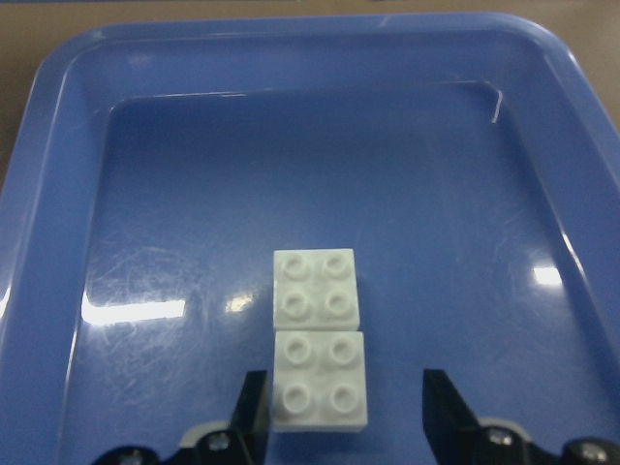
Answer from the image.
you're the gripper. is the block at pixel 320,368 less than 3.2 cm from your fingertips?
yes
